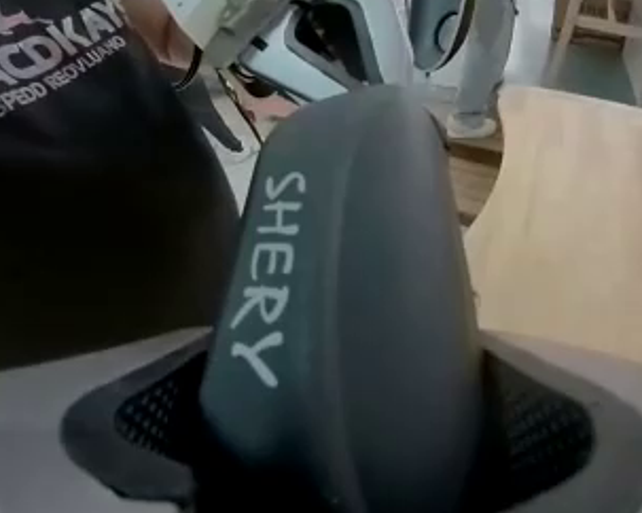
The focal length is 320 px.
Query: Which is closer to where the photo was taken from, the surface at (535,164) or the surface at (634,282)?
1) the surface at (634,282)
2) the surface at (535,164)
Result: 1
Query: The surface at (596,323) and the surface at (634,282): distance?
1) 10 centimeters
2) 45 centimeters
3) 21 centimeters
Result: 1
Query: Say how far the surface at (325,363) is from the surface at (535,164).
1) 63 centimeters
2) 9 centimeters
3) 17 centimeters
4) 33 centimeters
Result: 1
Query: How much distance separates the camera from the surface at (329,261)?
1) 26 centimeters
2) 8 centimeters
3) 14 centimeters
Result: 2
